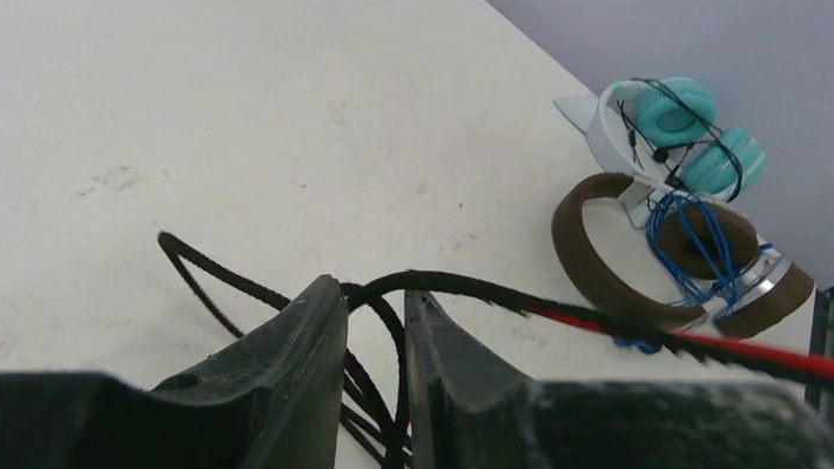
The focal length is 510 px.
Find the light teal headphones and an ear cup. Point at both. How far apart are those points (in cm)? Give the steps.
Light teal headphones: pixel (672, 105), depth ≈ 56.6 cm
Ear cup: pixel (707, 174), depth ≈ 52.9 cm
Offset across the image ≈ 8.3 cm
Depth offset = 56.6 - 52.9 = 3.7 cm
Distance = √(offset across the image² + depth offset²) = √(8.3² + 3.7²) = 9.1 cm
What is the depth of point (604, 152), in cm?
52.8
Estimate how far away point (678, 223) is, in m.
0.46
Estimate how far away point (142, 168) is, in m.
0.33
